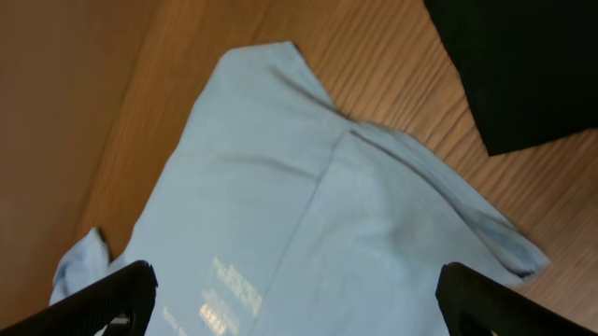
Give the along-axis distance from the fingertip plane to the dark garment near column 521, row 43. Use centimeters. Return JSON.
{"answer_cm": 16.5}

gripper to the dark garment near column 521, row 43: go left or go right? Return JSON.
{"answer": "right"}

